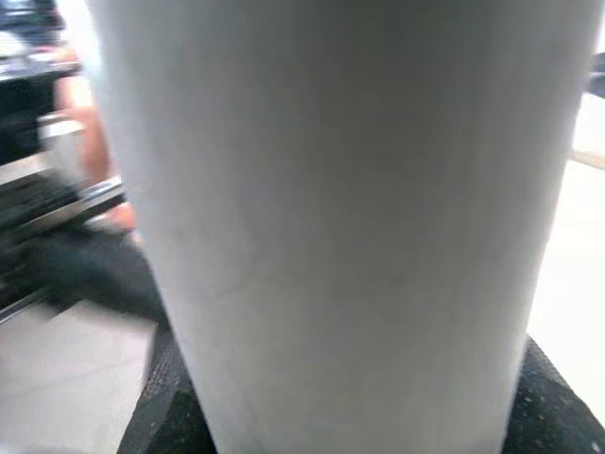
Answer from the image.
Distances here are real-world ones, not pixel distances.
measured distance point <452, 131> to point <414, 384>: 0.036 meters
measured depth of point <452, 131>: 0.042 meters
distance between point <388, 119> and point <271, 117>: 0.013 meters
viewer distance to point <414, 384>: 0.055 meters
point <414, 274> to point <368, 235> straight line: 0.008 meters
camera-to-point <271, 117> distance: 0.042 meters
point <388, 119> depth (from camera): 0.041 meters
